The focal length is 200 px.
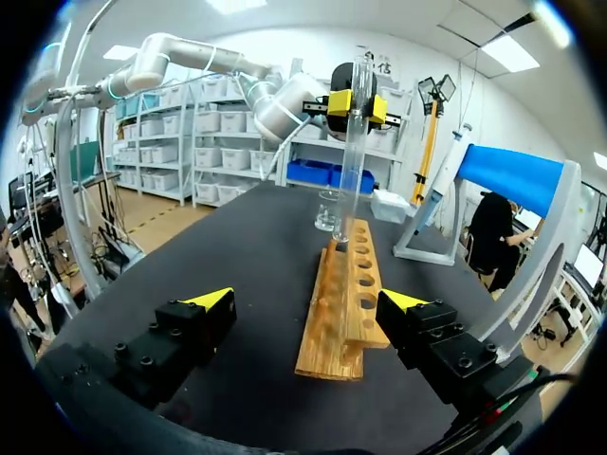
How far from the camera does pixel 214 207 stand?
2.399 metres

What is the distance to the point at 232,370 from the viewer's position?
0.149 metres

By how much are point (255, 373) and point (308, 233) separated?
33.2 centimetres

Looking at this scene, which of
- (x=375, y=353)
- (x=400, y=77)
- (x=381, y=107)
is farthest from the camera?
(x=400, y=77)

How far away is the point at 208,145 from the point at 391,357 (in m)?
2.993

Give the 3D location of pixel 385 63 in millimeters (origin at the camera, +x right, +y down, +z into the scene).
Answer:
(947, -1912, 1732)

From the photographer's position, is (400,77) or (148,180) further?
(148,180)

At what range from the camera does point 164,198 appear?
8.023 ft

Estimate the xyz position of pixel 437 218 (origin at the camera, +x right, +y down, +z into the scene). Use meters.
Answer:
(1.757, -0.039, 2.295)

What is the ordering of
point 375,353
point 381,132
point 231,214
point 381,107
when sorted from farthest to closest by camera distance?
point 381,132 > point 231,214 > point 375,353 > point 381,107

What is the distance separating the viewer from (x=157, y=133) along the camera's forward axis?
7.154 ft

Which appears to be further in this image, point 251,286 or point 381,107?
point 251,286

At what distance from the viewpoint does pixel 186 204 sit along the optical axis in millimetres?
2374

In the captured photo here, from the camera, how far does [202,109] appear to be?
2.129 m

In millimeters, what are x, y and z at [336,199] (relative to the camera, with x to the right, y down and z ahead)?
(64, -49, 445)

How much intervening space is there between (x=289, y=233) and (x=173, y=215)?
2.241 m

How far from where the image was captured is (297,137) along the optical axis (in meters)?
1.827

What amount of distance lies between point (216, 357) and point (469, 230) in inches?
70.97

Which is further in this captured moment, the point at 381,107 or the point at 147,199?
the point at 147,199

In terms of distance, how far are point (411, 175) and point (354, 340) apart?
2496mm

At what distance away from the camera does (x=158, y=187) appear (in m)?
2.371

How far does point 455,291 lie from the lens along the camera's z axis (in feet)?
0.960

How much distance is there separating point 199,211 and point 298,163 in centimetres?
133.1
